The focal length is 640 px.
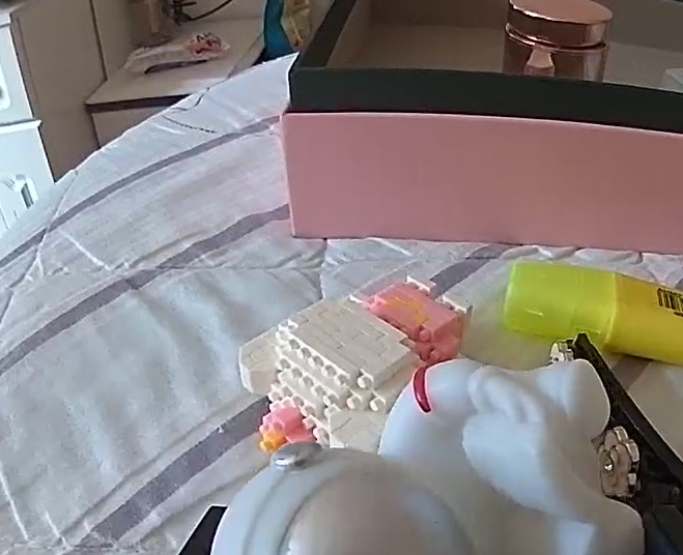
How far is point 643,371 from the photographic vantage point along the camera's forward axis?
0.16m

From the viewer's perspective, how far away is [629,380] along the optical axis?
0.516 ft

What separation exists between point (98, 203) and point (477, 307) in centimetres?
15.2

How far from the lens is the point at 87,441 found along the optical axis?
151 millimetres

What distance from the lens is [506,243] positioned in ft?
0.69

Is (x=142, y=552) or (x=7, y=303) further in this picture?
(x=7, y=303)

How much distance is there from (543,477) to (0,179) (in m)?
1.17

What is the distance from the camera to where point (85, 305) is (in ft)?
0.63

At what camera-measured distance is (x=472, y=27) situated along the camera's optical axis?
0.38 meters

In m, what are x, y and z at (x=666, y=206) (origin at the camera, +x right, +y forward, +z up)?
(0.107, 0.192, 0.026)

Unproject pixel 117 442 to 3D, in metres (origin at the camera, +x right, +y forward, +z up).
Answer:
(-0.057, 0.150, -0.040)

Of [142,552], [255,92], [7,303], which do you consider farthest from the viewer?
[255,92]

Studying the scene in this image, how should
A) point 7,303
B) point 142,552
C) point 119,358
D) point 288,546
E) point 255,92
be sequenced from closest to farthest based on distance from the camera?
1. point 288,546
2. point 142,552
3. point 119,358
4. point 7,303
5. point 255,92

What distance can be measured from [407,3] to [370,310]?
0.29 meters

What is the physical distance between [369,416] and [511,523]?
45 millimetres

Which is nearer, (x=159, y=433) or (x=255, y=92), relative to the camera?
(x=159, y=433)

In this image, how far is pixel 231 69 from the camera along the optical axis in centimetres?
110.0

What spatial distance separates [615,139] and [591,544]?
0.445 ft

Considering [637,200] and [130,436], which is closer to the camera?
[130,436]

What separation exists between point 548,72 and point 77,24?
1047mm

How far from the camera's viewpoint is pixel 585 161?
0.19m

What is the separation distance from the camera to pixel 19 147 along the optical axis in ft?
3.25

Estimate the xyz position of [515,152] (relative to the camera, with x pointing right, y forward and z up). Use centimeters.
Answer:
(5.3, 18.9, 3.9)
